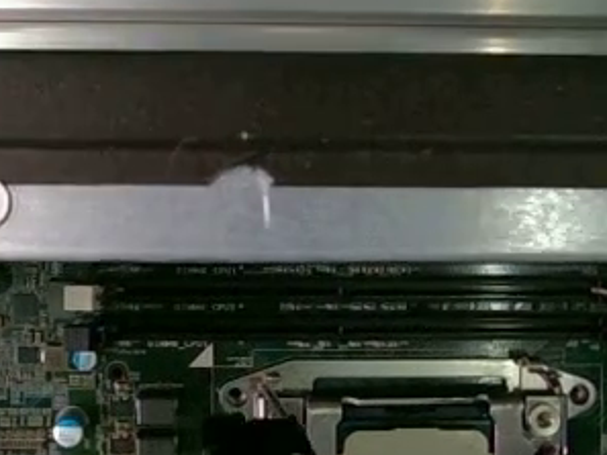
Input: Need depth of pixel (467, 254) from the camera. No need to be exact.
Output: ~0.08 m
Input: With pixel (95, 186) as zero, what's the depth of pixel (211, 374)? No need to be exact.
Output: ~0.15 m
Input: Tell me how far it is between pixel (407, 13) and pixel (95, 186). No need to be exact.
Output: ~0.21 m
Input: Estimate the distance between the camera and pixel (129, 139). No need to be exact.
Output: ~0.07 m
Input: which of pixel (407, 13) and pixel (41, 82) does the camera see from farther away
Output: Pixel (407, 13)
Input: What is the distance between the camera and pixel (213, 1)? No need to be exact.
Output: ~0.25 m
